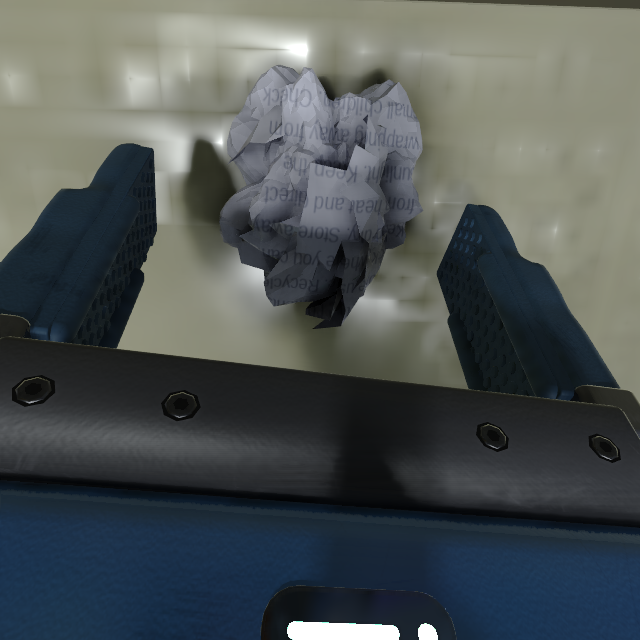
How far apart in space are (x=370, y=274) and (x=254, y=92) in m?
0.07

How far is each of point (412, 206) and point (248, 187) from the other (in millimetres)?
56

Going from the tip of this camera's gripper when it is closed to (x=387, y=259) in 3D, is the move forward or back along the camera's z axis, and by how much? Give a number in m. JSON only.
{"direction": "forward", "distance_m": 0.056}

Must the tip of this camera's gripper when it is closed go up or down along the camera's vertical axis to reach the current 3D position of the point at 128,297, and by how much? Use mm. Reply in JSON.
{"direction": "down", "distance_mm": 27}

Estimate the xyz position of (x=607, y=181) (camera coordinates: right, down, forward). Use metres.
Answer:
(0.119, -0.057, 0.197)

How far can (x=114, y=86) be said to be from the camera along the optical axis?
176 millimetres

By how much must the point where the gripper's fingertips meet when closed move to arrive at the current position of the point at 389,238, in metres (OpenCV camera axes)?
(0.028, 0.003, 0.023)

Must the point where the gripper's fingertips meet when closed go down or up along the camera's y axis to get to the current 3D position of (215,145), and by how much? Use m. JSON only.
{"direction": "up", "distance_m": 0.035}

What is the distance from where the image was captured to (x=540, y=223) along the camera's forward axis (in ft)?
0.67

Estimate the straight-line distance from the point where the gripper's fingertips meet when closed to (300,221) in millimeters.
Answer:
4

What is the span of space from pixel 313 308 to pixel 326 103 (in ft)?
0.22

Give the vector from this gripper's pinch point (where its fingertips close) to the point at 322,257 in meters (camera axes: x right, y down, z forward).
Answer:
(0.004, 0.012, 0.007)

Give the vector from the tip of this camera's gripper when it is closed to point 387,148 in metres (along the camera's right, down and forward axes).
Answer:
(0.026, -0.025, 0.008)

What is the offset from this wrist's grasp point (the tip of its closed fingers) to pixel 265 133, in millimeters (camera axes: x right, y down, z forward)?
(-14, -27, 3)

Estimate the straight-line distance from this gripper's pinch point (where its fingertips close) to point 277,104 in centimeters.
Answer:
4.1

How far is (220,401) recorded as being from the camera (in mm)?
63

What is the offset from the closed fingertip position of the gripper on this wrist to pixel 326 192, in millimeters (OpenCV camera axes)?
(5, -6, -7)

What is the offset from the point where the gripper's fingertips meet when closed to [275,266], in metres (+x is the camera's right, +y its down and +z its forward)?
(-0.012, 0.015, 0.009)

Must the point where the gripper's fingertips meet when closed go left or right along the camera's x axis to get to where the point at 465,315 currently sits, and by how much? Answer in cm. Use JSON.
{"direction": "right", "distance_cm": 4.5}

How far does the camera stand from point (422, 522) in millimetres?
56
